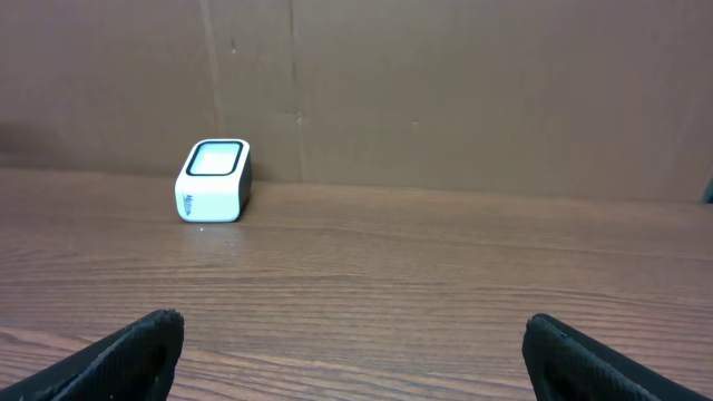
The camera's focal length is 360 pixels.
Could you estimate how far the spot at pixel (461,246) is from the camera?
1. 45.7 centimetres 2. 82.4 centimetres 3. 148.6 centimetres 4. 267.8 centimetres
1
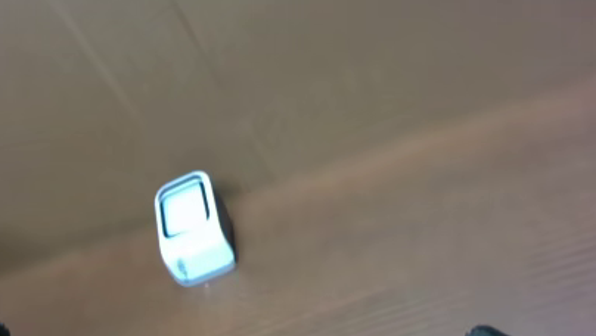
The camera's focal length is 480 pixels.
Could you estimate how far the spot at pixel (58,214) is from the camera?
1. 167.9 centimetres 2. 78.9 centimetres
2
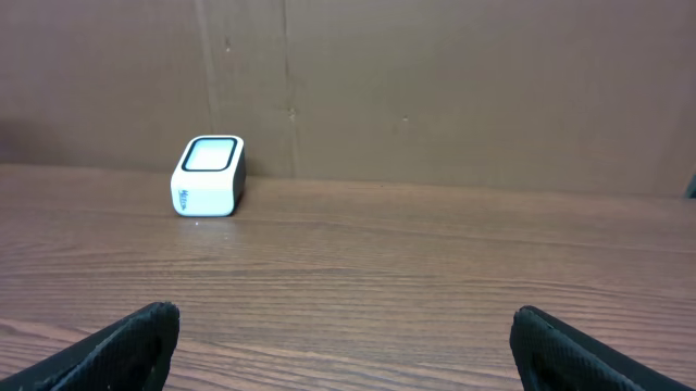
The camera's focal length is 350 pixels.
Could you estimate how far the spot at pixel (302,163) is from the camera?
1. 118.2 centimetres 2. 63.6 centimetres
2
